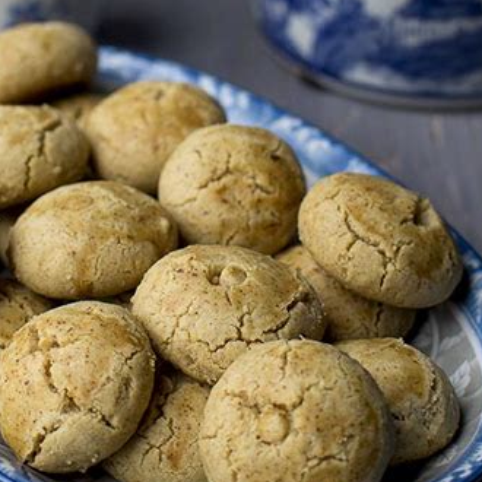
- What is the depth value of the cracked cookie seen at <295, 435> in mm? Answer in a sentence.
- That's 504 millimeters.
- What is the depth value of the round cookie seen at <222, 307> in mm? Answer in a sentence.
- That's 533 millimeters.
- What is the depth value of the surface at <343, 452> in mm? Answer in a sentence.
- That's 504 millimeters.
